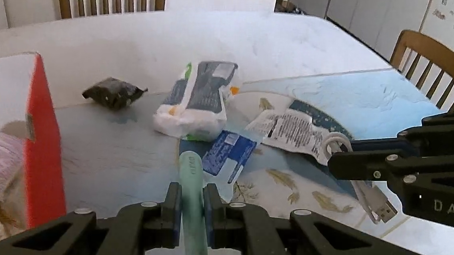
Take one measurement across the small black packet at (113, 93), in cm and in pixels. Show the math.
Real size ≈ 4.0 cm
Endpoints: (109, 109), (118, 79)
Size in the image = sqrt((118 - 109)^2 + (109 - 79)^2) = 31 px
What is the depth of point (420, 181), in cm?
11.1
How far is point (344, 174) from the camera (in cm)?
17.7
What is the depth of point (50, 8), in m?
1.098
